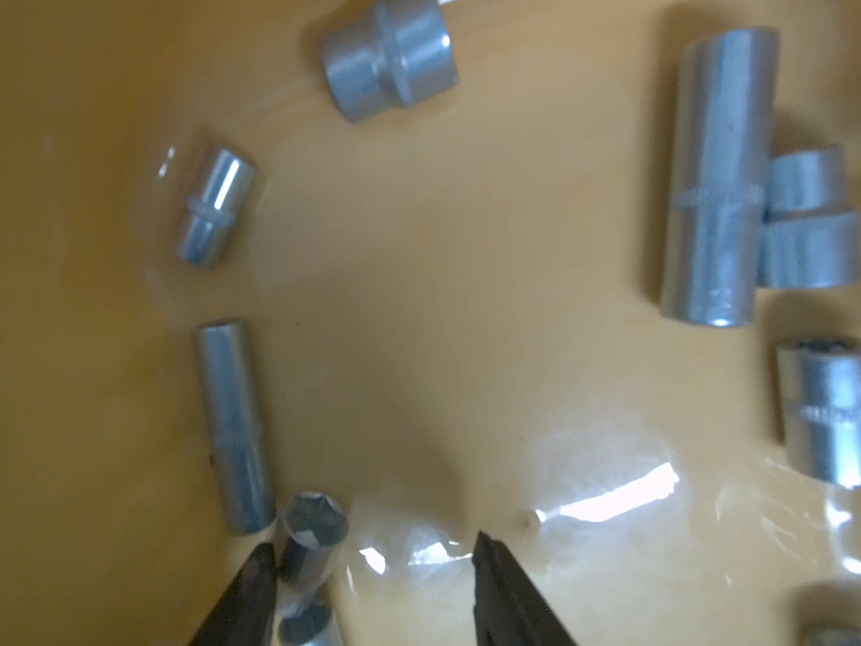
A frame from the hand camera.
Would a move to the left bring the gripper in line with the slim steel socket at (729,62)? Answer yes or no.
No.

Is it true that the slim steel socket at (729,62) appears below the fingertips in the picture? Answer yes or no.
No.

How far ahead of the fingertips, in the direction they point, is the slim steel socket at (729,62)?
Something like 2.5 cm.

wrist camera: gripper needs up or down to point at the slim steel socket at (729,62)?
Shift up, then it points at the slim steel socket at (729,62).

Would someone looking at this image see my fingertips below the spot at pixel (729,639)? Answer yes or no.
No.

